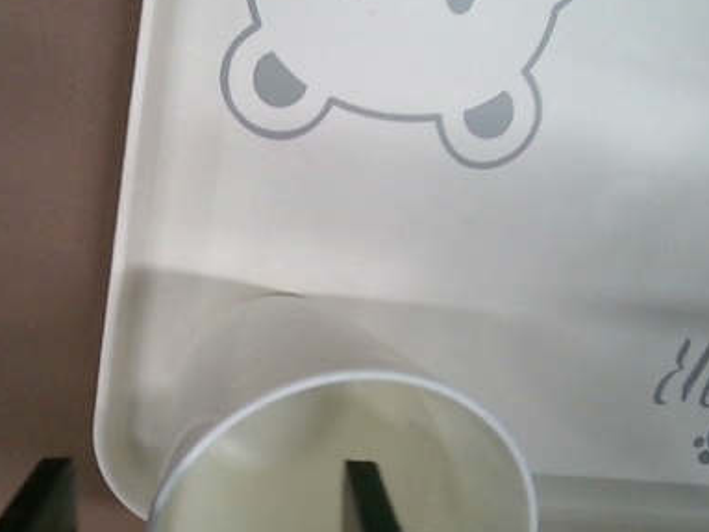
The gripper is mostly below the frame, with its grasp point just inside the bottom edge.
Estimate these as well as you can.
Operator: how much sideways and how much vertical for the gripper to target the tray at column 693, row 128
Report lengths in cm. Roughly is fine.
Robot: Right 14 centimeters, up 9 centimeters.
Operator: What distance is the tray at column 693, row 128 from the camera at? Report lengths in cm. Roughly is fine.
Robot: 22 centimeters.
